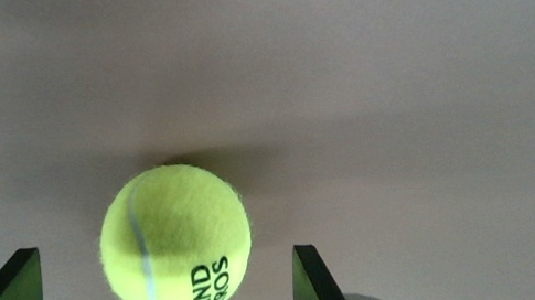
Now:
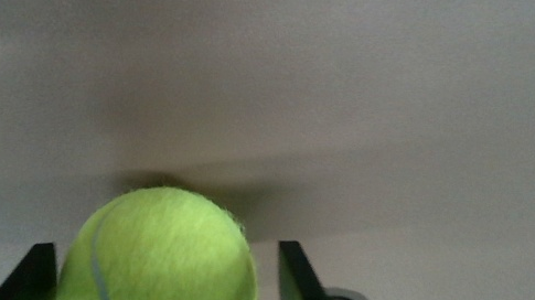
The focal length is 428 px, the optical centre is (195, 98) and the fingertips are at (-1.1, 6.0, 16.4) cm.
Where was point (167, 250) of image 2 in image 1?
[185, 206]
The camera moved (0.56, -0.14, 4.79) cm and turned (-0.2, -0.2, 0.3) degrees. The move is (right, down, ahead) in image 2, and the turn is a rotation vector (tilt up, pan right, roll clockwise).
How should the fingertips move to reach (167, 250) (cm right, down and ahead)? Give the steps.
Match in image 1: (185, 206)
Lens distortion: small
Without the rotation = (185, 206) rotated by (0.2, 0.2, -0.3) degrees = (187, 204)
Shift in y = 204 - 250 = -46 px
Pixels from centre = 204 - 98 = 106 px
Depth = (focal length * move down - pixels from centre * move ahead) / shift = (428 * (-0.14) - 106 * 4.79) / (-46) = (-59.92 - 507.74) / (-46) = -567.66 / (-46) = 12.3 cm
Right of the camera = (x - centre x) * depth / focal length = (167 - 195) * 12.3 / 428 = -0.8 cm
Down from the camera = (y - centre y) * depth / focal length = (250 - 98) * 12.3 / 428 = 4.4 cm
Offset = (right, down, depth) - fingertips = (-0.8, 4.4, 12.3) - (-1.1, 6.0, 16.4) = (0.3, -1.6, -4.1) cm
Between the fingers? no
